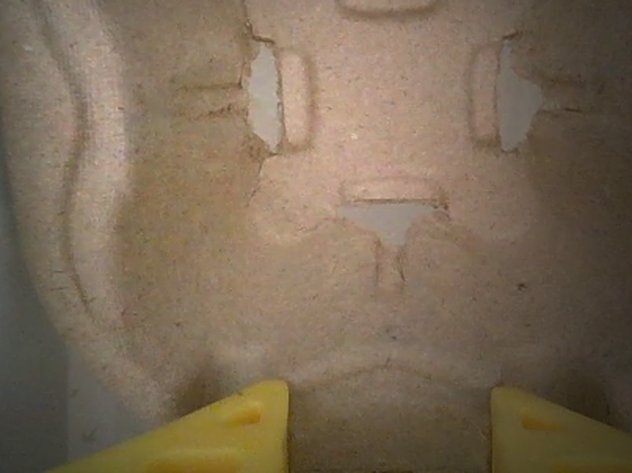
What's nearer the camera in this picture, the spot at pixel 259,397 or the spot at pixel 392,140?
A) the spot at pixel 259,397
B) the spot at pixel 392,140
A
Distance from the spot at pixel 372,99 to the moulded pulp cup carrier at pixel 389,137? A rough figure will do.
8 millimetres
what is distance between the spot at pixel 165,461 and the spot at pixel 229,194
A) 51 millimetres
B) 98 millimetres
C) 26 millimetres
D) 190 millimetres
A
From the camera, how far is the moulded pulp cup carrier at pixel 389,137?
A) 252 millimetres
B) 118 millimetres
B
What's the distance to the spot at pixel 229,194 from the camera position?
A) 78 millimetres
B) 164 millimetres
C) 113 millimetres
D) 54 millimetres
C
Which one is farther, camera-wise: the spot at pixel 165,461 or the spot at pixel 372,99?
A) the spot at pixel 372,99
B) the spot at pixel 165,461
A
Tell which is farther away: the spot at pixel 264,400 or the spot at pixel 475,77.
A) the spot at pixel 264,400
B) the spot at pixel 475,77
B
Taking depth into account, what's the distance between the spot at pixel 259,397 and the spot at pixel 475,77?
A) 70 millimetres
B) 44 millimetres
A
